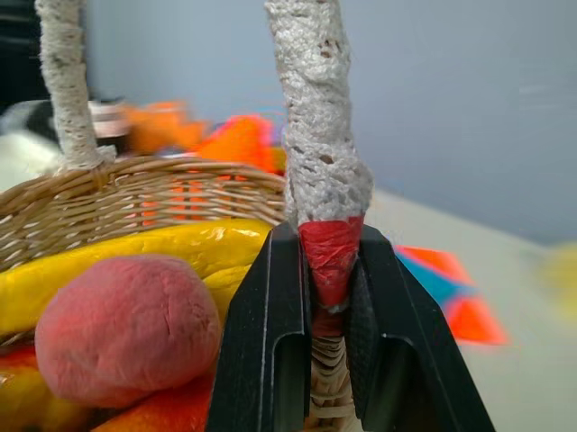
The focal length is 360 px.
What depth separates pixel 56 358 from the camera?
120 mm

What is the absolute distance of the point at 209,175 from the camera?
0.260m

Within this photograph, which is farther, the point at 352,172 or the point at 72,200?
the point at 72,200

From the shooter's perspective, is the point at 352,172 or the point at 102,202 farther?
the point at 102,202

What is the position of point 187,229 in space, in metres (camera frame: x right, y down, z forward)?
(-0.055, 0.009, 0.207)

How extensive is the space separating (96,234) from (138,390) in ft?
0.438

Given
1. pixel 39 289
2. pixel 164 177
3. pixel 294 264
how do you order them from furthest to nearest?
pixel 164 177 → pixel 39 289 → pixel 294 264

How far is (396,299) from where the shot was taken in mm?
63

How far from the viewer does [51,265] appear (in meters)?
0.180

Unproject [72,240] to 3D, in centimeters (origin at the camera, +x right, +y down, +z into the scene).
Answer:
(-14.7, 1.8, 24.8)

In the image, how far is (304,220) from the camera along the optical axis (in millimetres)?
71

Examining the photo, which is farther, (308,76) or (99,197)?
(99,197)

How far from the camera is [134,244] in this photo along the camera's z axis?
7.62 inches

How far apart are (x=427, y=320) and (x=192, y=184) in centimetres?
22.4

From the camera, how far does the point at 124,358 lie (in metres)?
0.119

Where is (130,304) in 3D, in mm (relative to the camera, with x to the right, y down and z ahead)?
(-52, 31, 122)

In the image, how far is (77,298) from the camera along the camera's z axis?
12.5 centimetres

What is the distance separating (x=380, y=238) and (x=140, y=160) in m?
0.206

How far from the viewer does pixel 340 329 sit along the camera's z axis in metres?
0.076

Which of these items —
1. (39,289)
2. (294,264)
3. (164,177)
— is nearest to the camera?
(294,264)

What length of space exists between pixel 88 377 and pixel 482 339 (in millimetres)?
311

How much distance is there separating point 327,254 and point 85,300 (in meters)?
0.097
